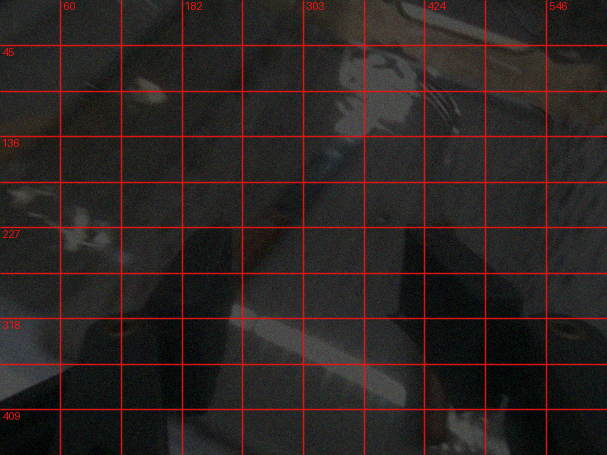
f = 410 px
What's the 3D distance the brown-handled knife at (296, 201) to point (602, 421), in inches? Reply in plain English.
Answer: Going straight from the brown-handled knife at (296, 201) to point (602, 421) covers 7.1 inches.
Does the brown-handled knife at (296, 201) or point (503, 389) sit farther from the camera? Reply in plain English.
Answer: Comparing how far the brown-handled knife at (296, 201) and point (503, 389) are from the camera, the farther is the brown-handled knife at (296, 201).
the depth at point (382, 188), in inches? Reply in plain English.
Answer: The distance from the camera to point (382, 188) is 9.3 inches.
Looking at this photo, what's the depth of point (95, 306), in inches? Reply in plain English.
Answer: Seen from the camera, point (95, 306) lies at a depth of 7.4 inches.
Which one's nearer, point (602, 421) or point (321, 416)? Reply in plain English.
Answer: Between point (602, 421) and point (321, 416), the one closer to the camera is point (602, 421).
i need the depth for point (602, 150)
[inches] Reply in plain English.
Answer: From the lens, point (602, 150) is about 7.5 inches away.
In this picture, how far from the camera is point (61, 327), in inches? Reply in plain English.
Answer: The depth of point (61, 327) is 7.1 inches.
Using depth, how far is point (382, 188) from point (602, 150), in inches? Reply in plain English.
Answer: As the crow flies, point (382, 188) to point (602, 150) is 3.9 inches.
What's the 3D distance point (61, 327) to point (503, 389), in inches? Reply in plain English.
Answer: Measured in 3D, the distance from point (61, 327) to point (503, 389) is 7.1 inches.
